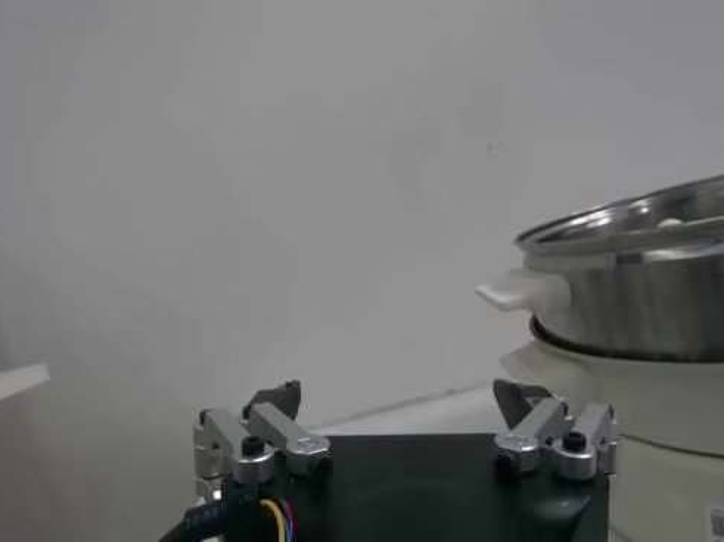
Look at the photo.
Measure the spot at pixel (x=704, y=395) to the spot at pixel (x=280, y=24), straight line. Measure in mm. 620mm
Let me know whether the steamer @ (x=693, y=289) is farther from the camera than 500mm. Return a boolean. False
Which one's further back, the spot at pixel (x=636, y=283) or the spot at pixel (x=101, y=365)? The spot at pixel (x=101, y=365)
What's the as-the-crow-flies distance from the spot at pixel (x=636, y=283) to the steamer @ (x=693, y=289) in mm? 27mm
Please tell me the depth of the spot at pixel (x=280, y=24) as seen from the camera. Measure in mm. 637mm
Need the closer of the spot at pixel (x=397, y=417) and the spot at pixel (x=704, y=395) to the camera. The spot at pixel (x=704, y=395)
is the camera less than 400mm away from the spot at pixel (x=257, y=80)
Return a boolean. False
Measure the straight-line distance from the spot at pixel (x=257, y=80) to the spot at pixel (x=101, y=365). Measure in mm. 465mm
